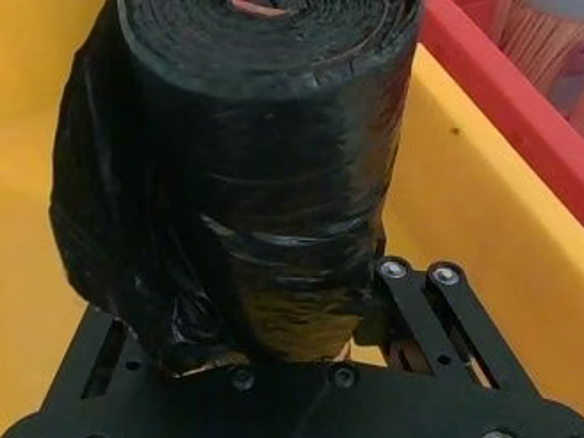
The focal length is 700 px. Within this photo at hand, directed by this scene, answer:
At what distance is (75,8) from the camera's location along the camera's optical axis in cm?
26.0

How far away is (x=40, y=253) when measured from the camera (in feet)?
0.829

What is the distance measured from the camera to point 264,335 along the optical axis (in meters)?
0.131

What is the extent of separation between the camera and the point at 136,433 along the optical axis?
0.360 ft

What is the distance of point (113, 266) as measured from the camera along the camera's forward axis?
4.15 inches

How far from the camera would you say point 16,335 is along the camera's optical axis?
0.234 m

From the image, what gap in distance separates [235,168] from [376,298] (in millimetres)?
61

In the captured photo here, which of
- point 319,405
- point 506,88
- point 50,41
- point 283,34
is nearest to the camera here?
point 283,34

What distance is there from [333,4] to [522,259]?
0.121 metres

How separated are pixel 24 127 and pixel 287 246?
21.0 cm

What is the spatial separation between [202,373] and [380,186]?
0.142 feet

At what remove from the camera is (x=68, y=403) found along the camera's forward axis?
116 mm

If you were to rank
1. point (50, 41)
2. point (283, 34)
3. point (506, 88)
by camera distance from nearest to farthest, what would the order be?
point (283, 34) → point (506, 88) → point (50, 41)

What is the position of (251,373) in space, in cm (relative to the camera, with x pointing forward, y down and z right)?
(12.2, 2.6, -0.7)

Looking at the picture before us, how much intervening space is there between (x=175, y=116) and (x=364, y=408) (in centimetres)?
5.6

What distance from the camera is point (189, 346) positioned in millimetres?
126

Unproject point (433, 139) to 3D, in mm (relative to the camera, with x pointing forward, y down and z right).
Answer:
(218, -25, 44)

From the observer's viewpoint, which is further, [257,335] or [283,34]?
[257,335]

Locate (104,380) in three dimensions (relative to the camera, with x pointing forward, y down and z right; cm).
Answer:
(13.0, 2.9, -3.4)

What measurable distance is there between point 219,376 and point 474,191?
11.4cm

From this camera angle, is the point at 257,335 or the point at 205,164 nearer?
the point at 205,164

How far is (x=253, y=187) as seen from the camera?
101 mm
